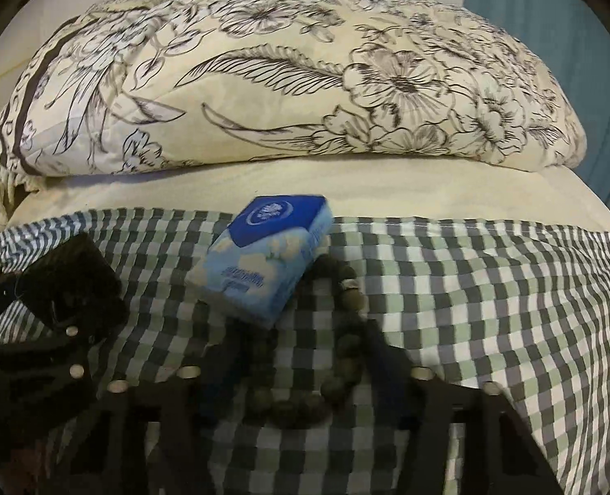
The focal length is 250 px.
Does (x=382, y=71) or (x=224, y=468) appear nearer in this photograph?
(x=224, y=468)

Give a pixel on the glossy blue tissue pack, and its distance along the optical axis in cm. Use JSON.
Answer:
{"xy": [265, 258], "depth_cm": 11.3}

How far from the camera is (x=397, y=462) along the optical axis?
68 millimetres

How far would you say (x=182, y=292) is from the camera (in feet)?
0.422

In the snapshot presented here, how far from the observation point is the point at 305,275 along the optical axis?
0.440 ft

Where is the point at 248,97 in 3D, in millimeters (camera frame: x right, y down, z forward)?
(-44, -118, 170)

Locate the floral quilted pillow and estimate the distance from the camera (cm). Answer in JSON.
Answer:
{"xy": [285, 87], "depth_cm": 16.8}

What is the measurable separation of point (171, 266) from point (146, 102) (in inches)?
5.82

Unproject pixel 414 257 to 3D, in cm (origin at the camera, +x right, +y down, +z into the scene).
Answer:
(6.3, 0.5, 13.6)

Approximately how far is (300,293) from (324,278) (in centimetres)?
1.5

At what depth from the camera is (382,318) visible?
4.56 inches

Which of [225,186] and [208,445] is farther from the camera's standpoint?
[225,186]

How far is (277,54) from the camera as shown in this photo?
0.159 metres

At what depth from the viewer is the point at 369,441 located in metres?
0.076

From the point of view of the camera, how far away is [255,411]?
0.088 metres

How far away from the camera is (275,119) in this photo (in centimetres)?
18.2

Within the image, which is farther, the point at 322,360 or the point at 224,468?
the point at 322,360

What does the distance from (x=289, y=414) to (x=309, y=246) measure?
0.077 metres

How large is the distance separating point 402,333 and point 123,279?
16.9 centimetres
